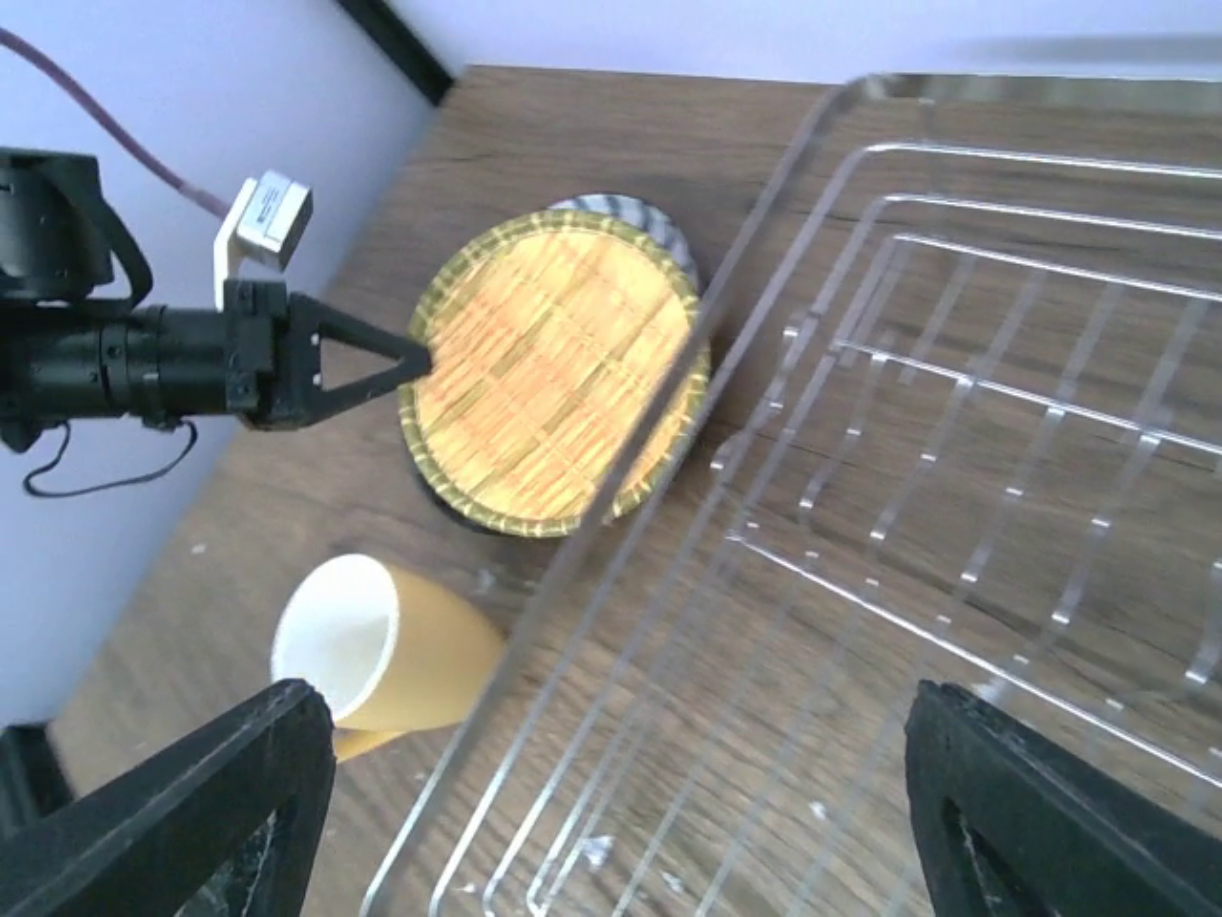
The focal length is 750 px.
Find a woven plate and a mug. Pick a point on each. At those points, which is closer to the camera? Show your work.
Woven plate: at (554, 323), depth ≈ 42.6 cm
Mug: at (396, 650), depth ≈ 33.6 cm
Depths: 33.6 < 42.6
Answer: mug
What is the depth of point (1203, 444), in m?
0.288
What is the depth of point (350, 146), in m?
0.713
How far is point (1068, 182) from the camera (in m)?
0.360
